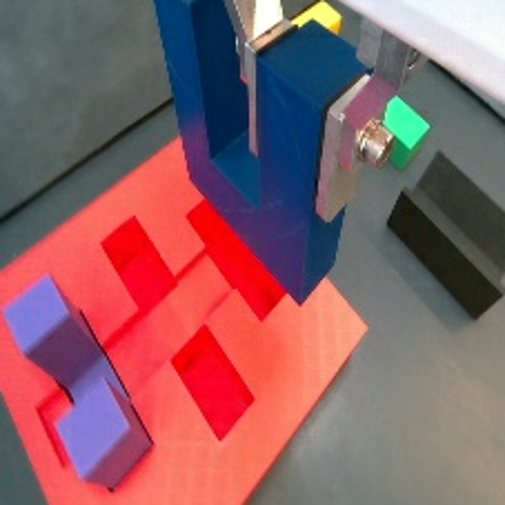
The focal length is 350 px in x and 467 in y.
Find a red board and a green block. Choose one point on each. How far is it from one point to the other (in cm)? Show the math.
Red board: at (147, 263), depth ≈ 34.4 cm
Green block: at (410, 130), depth ≈ 42.2 cm
Gap in the image plane ≈ 31.3 cm
Depth gap = 42.2 - 34.4 = 7.8 cm
Total distance = sqrt(gap in the image plane^2 + depth gap^2) = sqrt(31.3^2 + 7.8^2) = 32.3 cm
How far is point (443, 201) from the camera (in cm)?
40.3
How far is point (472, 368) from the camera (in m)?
0.339
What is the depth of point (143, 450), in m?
0.231
